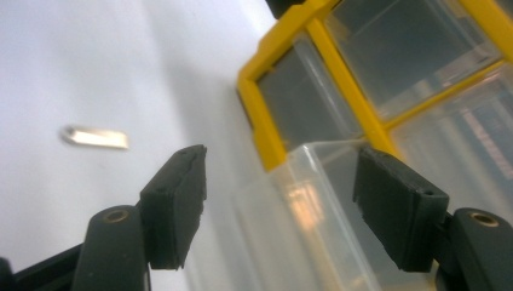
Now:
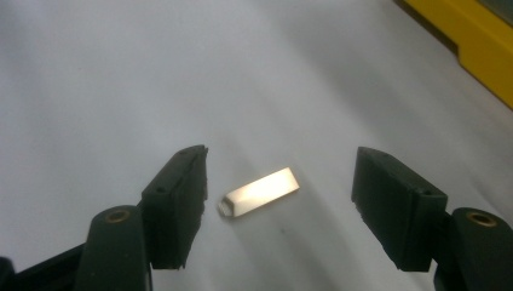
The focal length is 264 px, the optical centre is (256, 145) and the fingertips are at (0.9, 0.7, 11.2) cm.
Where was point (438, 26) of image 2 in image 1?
[249, 113]
